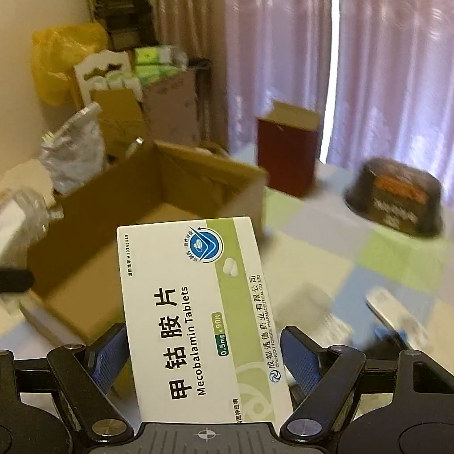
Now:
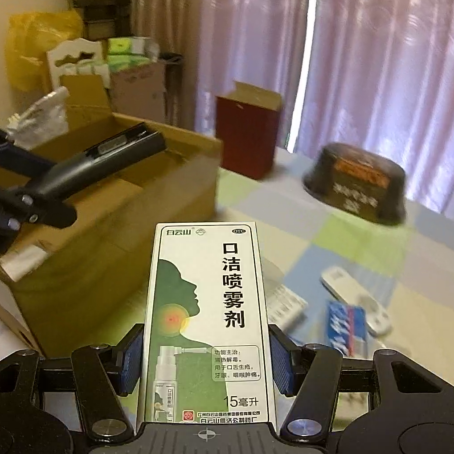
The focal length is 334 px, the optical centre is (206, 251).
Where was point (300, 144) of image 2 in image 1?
[334, 144]
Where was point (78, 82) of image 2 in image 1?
[110, 98]
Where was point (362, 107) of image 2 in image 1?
[393, 104]
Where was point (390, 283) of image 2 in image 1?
[430, 300]
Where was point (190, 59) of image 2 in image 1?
[218, 63]
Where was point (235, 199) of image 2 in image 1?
[281, 220]
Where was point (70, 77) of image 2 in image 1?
[101, 92]
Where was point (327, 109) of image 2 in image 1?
[358, 108]
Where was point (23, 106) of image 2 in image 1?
[56, 123]
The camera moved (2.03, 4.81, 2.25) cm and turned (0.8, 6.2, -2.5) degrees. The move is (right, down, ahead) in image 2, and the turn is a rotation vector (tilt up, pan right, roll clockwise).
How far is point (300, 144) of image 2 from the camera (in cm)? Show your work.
Match in image 1: (334, 144)
Lens distortion: too large to triangulate
Depth by eye ≈ 155.2 cm
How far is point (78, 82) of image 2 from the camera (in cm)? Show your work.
Match in image 1: (110, 98)
Lens distortion: too large to triangulate
Depth by eye ≈ 108.3 cm
